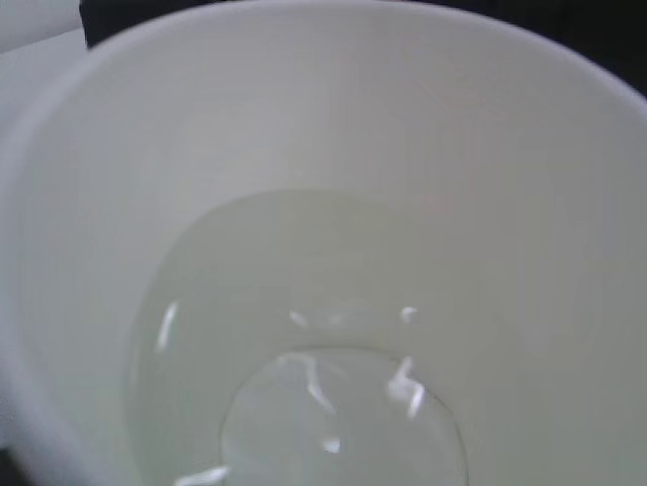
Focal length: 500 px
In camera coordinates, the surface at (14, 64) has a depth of 39.0 centimetres.
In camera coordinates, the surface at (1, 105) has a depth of 34.3 centimetres.
